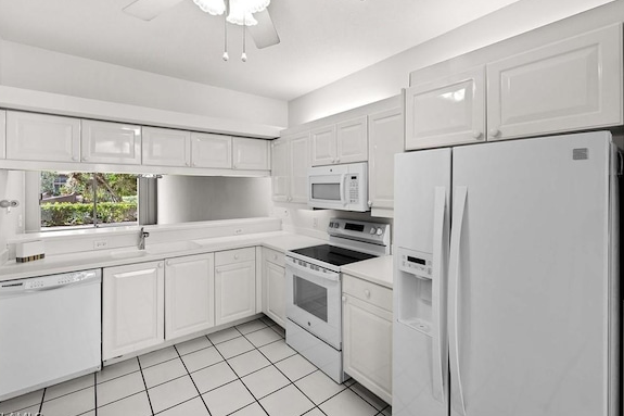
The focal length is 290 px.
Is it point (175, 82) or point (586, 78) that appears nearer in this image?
point (586, 78)

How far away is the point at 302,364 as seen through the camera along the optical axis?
8.42ft

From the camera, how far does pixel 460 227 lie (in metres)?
1.30

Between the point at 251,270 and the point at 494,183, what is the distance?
2575 mm

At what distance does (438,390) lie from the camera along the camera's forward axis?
1.41 m

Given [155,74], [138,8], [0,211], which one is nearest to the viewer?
[138,8]

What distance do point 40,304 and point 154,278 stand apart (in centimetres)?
74

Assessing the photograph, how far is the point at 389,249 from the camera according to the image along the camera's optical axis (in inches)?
100

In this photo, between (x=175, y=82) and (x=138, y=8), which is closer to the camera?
(x=138, y=8)

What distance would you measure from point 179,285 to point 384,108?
94.3 inches

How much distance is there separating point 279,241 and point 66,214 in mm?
2064

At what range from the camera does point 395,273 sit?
5.43 feet

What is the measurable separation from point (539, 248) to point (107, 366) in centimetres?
320

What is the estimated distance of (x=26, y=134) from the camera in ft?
7.52

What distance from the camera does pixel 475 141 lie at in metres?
1.47

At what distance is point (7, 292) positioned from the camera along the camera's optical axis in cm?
206

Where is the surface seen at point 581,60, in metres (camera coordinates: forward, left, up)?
(1.15, -1.08, 0.59)

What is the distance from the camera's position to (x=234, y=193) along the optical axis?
3754mm

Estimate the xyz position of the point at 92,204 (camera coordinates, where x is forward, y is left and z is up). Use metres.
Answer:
(2.99, 2.20, 0.04)

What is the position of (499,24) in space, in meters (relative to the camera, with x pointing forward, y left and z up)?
(1.92, -1.26, 1.23)

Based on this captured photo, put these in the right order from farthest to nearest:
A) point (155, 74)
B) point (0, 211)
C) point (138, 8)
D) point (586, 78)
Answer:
point (155, 74)
point (0, 211)
point (138, 8)
point (586, 78)

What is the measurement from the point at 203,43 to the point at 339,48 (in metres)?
1.13

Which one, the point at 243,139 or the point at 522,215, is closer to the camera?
the point at 522,215
